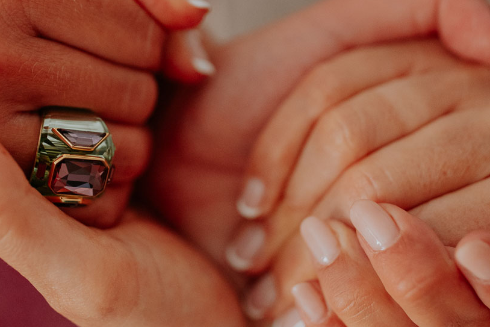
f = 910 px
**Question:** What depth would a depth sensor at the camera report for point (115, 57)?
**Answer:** 23.0 centimetres

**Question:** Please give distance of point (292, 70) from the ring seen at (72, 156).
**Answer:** 9.6 centimetres

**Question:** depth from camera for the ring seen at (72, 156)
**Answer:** 20.8 centimetres

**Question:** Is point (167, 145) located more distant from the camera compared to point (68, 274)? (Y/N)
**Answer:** Y

